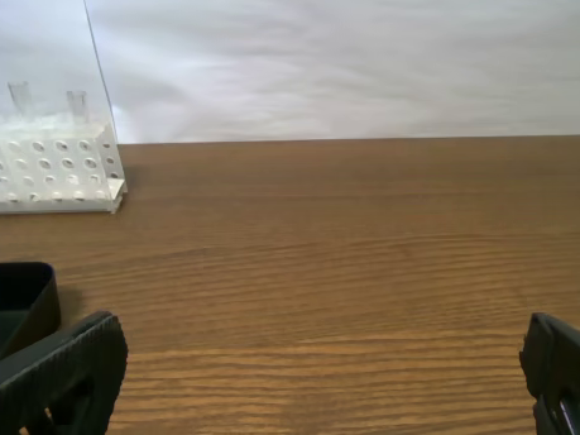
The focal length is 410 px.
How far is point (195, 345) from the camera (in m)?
0.304
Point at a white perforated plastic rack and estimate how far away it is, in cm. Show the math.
Position in the image: (23, 162)
Endpoints: (23, 84), (23, 213)
Size in pixels = 213 − 84 = 129 px
Actual size ≈ 14.1 cm
Distance from the camera = focal length × actual size / size in pixels = 410 × 14.1 / 129 = 44.8 cm
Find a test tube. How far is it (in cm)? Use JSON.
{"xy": [19, 87], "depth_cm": 44.1}
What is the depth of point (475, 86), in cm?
62.0
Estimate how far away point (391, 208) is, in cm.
47.7
